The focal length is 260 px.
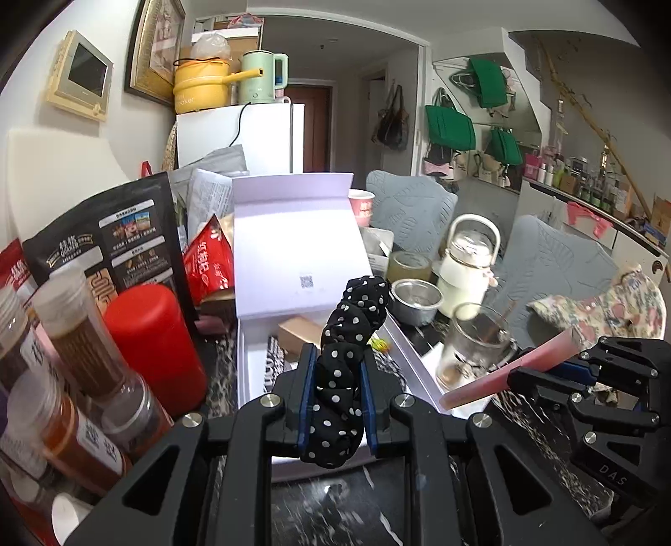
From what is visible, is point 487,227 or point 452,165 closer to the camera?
point 487,227

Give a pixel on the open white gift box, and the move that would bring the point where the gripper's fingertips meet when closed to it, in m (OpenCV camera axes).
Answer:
[302,252], offset (-0.051, -0.086, 0.283)

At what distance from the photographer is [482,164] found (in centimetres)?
193.8

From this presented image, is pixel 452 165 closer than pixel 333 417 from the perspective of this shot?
No

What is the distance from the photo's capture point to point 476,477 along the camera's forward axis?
46mm

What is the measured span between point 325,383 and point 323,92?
4.095 metres

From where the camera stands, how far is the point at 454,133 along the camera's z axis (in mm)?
1507

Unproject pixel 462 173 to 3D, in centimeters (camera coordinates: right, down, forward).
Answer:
(111.9, -96.1, 189.3)

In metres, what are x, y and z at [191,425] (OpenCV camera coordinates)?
(-0.045, 0.044, 0.063)

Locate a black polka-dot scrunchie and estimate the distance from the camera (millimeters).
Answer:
(348, 357), 108 millimeters

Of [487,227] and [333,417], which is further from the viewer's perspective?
[487,227]

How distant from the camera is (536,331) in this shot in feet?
1.523

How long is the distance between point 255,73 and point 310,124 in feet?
10.187

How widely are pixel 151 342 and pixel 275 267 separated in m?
0.225

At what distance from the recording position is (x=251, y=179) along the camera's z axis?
406 millimetres

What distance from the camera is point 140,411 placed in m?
0.159

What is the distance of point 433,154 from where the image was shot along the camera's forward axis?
1.705 meters

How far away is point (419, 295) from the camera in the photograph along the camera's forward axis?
0.476m

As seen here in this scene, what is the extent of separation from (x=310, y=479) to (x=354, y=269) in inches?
12.29
